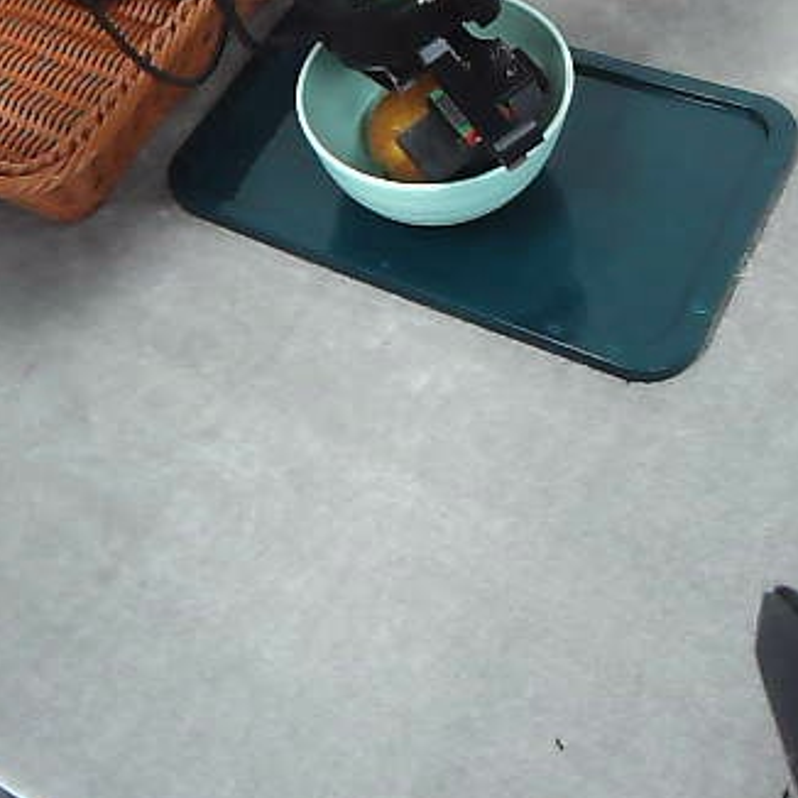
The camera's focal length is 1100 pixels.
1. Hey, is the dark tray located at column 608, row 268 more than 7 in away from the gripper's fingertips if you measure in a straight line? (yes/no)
yes
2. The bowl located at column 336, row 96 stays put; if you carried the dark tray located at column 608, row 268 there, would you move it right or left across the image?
left
